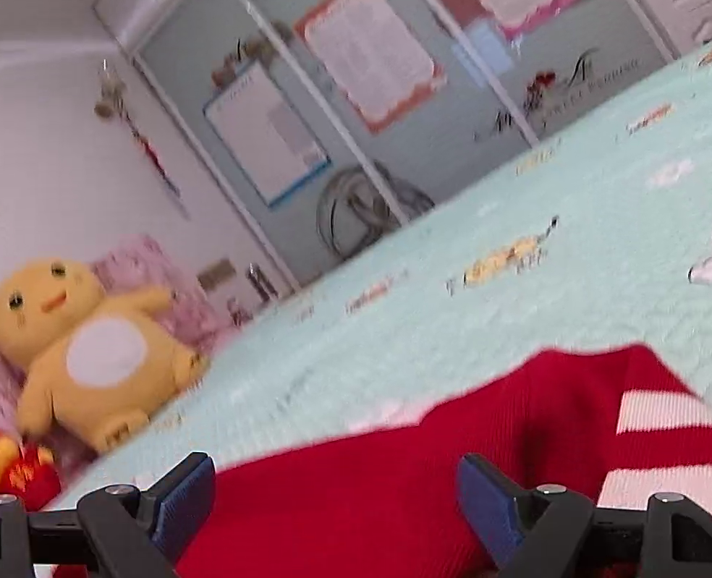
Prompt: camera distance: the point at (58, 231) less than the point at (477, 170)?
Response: yes

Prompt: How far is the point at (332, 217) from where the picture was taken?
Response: approximately 2.53 meters

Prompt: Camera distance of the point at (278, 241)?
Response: approximately 2.69 meters

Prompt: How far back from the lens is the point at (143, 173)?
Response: approximately 2.31 meters

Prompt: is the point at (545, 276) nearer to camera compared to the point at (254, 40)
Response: yes

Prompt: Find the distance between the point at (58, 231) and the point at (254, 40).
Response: approximately 1.24 meters

